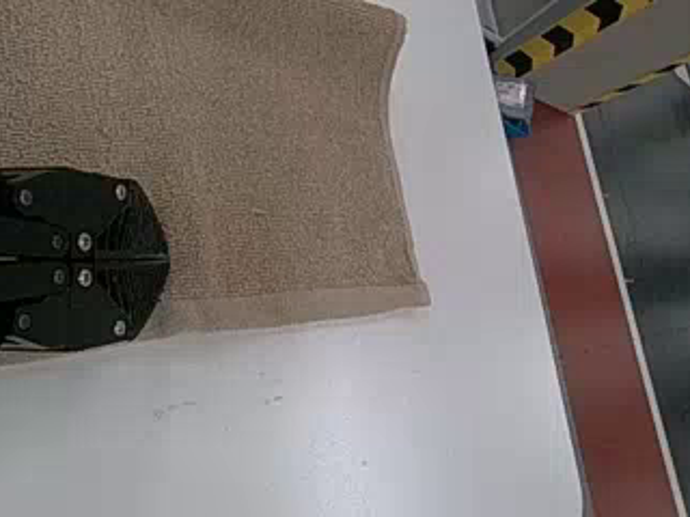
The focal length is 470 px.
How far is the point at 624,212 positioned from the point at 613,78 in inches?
36.31

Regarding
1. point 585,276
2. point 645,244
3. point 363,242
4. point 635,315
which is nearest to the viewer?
point 363,242

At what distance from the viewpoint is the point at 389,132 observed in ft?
1.08

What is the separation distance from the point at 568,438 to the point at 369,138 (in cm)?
28.1

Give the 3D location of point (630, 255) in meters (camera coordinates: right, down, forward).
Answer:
(1.705, -0.020, 2.862)

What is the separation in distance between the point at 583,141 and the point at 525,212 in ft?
3.36

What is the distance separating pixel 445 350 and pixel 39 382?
231 mm

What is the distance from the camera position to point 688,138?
4643 millimetres

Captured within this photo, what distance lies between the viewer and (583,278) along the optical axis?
2.36 metres

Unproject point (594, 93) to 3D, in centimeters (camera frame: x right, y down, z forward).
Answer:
(132.9, -88.5, 254.7)

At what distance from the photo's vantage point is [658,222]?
3372 mm

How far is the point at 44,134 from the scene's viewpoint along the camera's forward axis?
197mm

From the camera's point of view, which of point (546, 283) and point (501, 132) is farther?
point (546, 283)

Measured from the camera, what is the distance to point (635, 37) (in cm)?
207.7

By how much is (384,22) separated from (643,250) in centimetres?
329.6

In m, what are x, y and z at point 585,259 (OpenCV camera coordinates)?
(1.219, 0.005, 2.429)

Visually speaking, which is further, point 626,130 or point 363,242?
point 626,130

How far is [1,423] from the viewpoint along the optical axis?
0.512 ft

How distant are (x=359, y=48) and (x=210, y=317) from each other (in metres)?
0.20

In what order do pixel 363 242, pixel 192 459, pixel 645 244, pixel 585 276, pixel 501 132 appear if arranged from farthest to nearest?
pixel 645 244 → pixel 585 276 → pixel 501 132 → pixel 363 242 → pixel 192 459

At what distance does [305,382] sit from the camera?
0.782 ft

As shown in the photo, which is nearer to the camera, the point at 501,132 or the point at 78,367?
the point at 78,367

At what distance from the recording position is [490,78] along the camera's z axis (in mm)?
447
